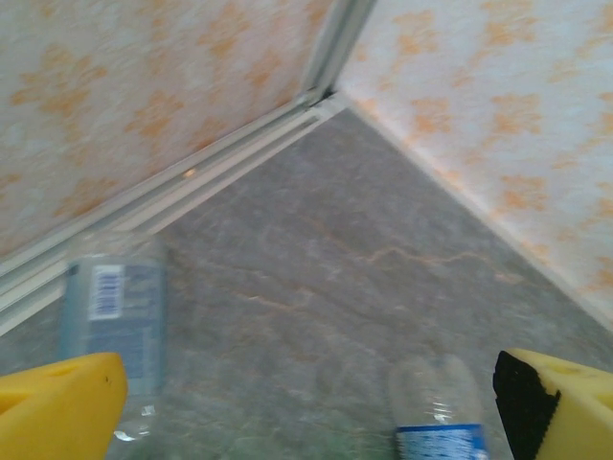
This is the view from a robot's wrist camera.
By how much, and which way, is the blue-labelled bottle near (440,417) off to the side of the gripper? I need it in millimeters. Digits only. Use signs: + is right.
89
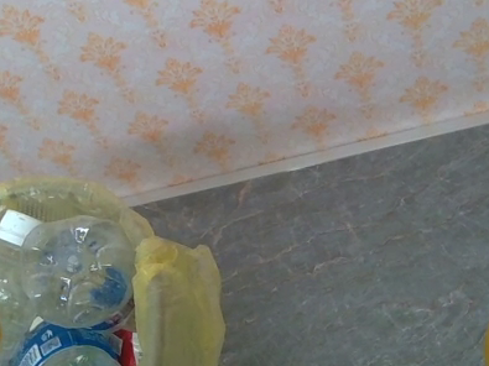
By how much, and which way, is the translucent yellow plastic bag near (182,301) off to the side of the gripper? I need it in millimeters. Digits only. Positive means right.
-31
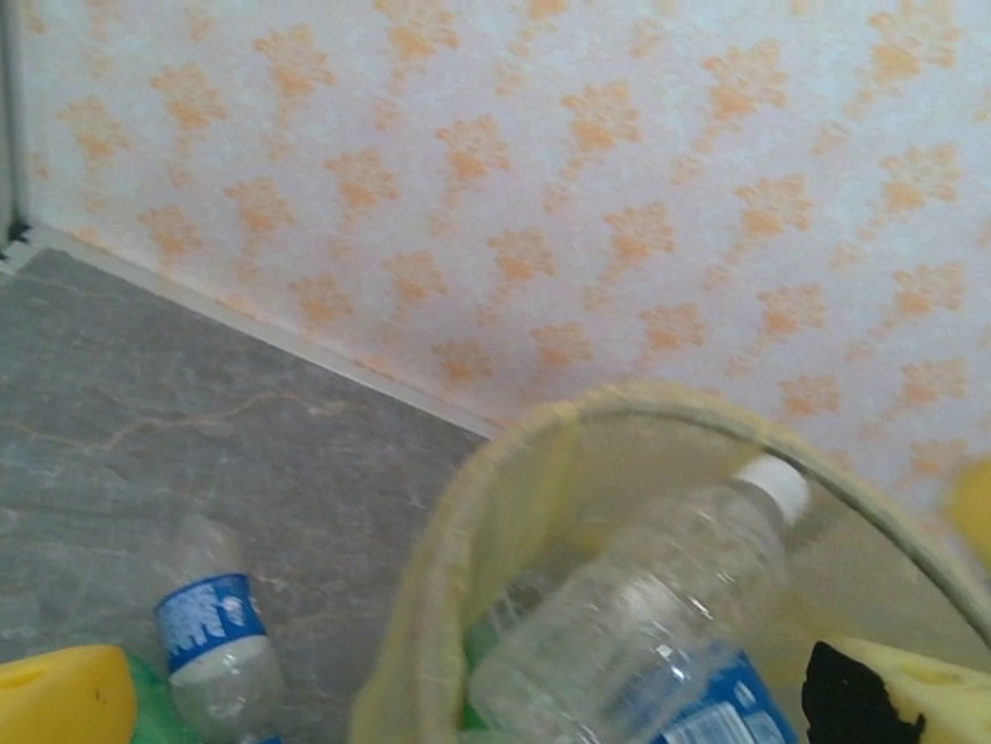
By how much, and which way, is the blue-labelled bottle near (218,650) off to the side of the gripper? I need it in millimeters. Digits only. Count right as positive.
-135
